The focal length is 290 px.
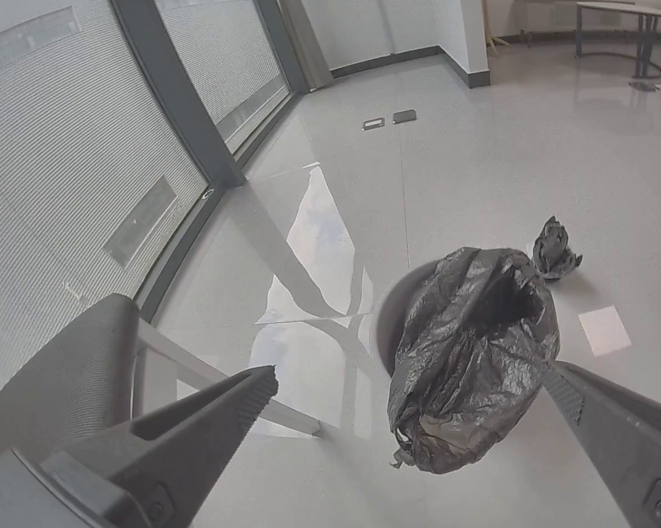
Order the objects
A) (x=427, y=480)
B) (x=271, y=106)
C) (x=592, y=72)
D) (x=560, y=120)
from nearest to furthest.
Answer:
(x=427, y=480) → (x=560, y=120) → (x=592, y=72) → (x=271, y=106)

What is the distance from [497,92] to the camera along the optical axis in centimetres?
118.3

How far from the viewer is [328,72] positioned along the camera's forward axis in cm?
222.5

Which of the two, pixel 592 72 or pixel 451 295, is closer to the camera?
pixel 451 295

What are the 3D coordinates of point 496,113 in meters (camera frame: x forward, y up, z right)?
(1.044, 0.686, 0.737)

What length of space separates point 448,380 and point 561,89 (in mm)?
1651

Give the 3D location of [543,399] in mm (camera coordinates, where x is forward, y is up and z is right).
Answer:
(390, -252, 352)

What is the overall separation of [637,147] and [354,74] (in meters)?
2.394

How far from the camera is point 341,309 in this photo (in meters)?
0.704

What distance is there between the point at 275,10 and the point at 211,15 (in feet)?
2.532

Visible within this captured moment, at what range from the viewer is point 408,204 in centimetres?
85.3

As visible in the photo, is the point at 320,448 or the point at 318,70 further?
the point at 318,70

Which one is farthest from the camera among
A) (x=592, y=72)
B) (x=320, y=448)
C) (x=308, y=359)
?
(x=592, y=72)

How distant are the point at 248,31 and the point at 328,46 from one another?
2.780 feet

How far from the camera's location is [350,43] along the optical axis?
2.174 m

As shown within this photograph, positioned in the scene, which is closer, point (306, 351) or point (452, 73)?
point (306, 351)

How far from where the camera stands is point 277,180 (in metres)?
1.310

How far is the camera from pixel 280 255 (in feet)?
3.066

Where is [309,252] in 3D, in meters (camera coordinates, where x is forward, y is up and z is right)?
(0.889, 0.033, -0.064)

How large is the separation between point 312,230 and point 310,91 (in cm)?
198.8

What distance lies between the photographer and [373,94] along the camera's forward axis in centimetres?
174.1

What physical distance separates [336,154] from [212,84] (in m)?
0.867

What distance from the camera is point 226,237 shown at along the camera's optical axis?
113.7 cm
